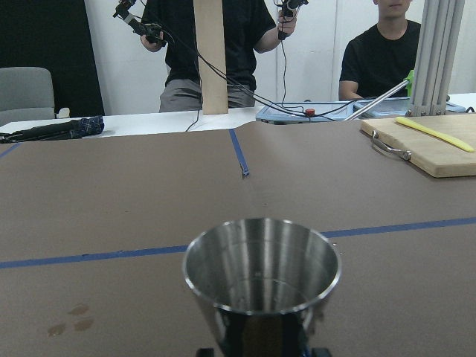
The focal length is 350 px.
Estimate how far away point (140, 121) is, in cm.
123.2
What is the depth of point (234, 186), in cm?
44.0
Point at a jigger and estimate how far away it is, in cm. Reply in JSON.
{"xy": [262, 275], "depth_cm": 14.2}
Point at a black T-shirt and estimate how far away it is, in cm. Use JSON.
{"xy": [377, 62], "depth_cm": 174.3}
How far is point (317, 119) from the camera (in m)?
1.029
